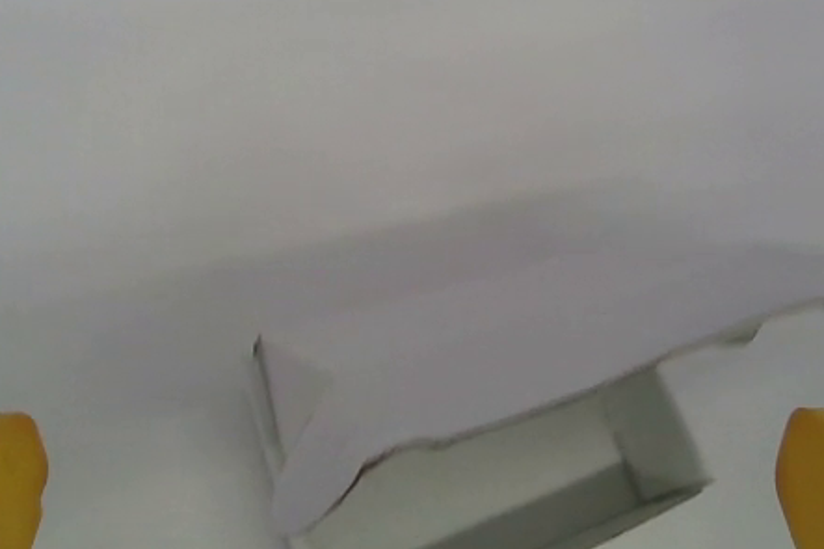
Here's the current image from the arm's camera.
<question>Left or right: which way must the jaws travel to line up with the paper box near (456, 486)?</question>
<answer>Right, judging by the image.</answer>
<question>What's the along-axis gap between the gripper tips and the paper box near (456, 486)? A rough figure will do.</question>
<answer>About 14 cm.</answer>
